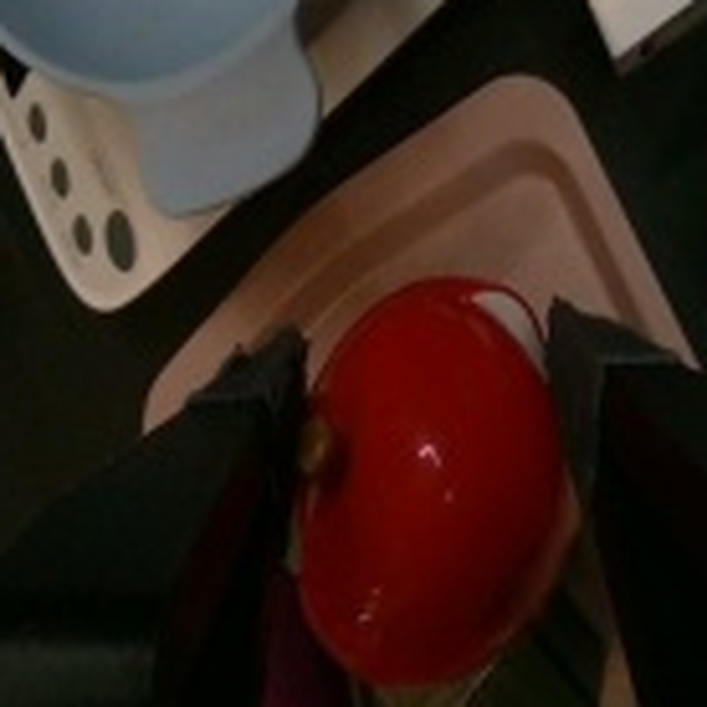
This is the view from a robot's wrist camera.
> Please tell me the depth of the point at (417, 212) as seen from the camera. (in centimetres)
21.4 centimetres
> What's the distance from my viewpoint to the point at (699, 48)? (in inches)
7.3 inches
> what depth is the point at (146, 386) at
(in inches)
10.2 inches
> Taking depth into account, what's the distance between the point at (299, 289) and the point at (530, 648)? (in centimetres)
9.5 centimetres
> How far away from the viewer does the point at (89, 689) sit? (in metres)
0.073 metres
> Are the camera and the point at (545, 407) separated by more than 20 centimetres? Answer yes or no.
No
